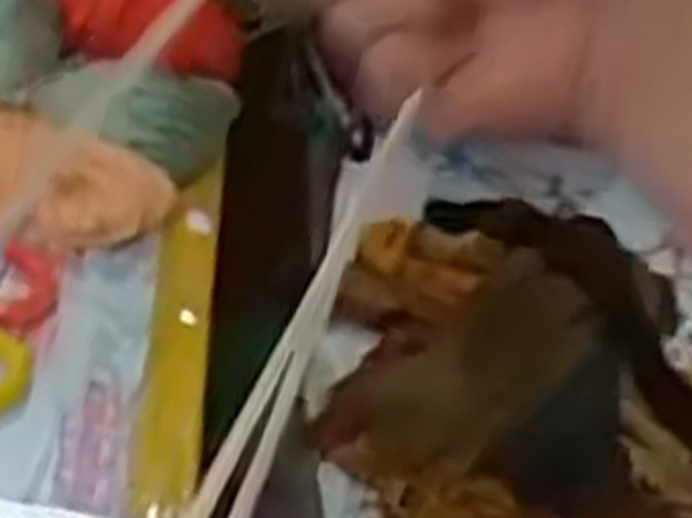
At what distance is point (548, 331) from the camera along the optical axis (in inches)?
56.43

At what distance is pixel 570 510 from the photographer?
1.324m

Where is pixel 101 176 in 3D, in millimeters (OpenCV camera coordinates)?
(-101, -34, 616)

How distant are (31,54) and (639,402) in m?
0.890

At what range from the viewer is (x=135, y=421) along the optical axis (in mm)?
541

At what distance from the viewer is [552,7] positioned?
0.473m

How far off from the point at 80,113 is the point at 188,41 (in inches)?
2.22

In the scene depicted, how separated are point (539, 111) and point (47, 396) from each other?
20.3cm

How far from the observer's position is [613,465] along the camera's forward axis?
136.5 cm

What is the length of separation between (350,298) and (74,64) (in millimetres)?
819

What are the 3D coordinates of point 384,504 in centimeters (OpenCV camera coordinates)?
(3.2, 21.0, 132.4)

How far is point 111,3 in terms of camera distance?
0.645 metres

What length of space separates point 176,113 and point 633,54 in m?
0.236

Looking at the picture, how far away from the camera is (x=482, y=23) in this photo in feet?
1.583

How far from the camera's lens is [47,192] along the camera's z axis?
611mm

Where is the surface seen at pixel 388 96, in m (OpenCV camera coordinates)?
(0.014, -0.055, 0.511)

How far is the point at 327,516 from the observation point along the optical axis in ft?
4.370
